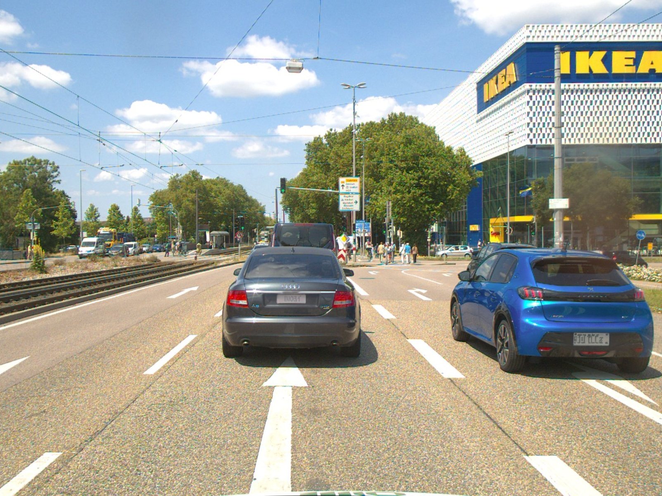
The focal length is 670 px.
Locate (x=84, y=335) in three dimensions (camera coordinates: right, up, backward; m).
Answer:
(-4.02, -1.36, -10.81)

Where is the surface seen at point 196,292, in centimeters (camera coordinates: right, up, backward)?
(-412, -129, -2037)

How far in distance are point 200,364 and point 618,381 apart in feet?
16.1

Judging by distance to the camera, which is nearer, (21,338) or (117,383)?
(117,383)

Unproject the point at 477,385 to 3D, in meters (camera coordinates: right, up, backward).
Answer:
(1.59, -1.42, -7.29)

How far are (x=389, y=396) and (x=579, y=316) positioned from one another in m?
2.17

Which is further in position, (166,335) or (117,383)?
(166,335)

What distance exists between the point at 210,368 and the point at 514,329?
12.1ft

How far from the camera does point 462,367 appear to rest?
27.2ft

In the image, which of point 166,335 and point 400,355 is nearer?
point 400,355

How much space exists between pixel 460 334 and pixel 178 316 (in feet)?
19.0

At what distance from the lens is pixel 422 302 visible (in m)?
17.4

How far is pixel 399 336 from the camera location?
35.8 ft

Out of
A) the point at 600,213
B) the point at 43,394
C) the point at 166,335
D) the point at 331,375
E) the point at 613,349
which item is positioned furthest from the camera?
the point at 600,213

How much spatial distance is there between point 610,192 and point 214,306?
73.8 meters

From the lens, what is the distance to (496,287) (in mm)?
8871

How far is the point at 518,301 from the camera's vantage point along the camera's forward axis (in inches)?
304

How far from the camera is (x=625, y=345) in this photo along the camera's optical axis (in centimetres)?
709

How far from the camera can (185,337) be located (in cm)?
1065

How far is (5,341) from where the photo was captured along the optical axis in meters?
10.0

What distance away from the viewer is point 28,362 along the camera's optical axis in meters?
8.38

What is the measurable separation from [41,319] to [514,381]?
30.9 feet

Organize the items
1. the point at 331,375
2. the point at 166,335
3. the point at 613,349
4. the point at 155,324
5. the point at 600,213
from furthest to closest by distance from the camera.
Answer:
the point at 600,213
the point at 155,324
the point at 166,335
the point at 331,375
the point at 613,349
